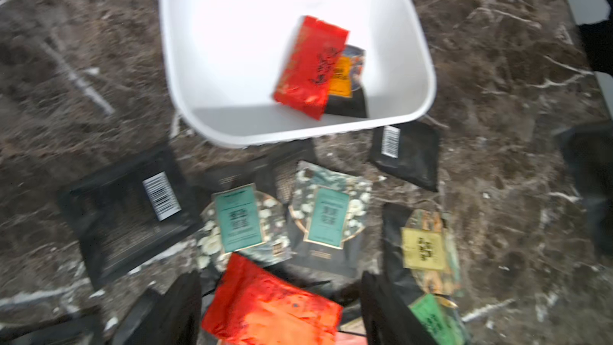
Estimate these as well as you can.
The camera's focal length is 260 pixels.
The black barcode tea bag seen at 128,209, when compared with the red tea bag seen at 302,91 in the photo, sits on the left.
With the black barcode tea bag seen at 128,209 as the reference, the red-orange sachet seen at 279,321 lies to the right in the picture.
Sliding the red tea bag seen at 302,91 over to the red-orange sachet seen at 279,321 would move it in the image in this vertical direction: down.
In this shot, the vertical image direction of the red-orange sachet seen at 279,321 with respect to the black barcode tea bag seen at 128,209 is down.
